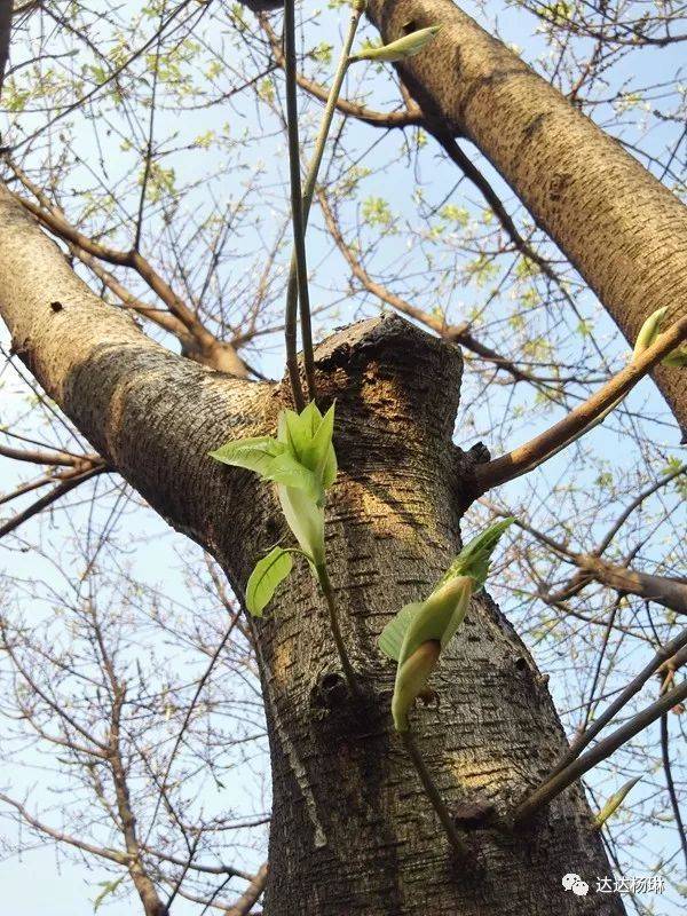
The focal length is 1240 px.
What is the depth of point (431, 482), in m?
0.94
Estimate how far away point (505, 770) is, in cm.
73.1
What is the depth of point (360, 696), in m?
0.74
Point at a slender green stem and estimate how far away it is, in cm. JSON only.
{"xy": [337, 629], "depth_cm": 67.2}
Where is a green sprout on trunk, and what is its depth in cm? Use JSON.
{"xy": [297, 500], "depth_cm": 67.5}
